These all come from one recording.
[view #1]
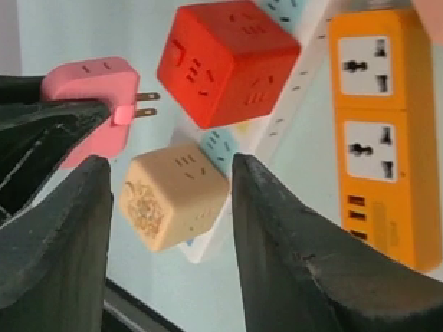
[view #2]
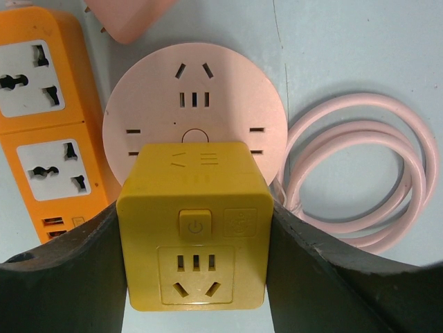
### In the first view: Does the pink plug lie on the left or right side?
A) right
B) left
B) left

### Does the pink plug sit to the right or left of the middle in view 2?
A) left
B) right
A) left

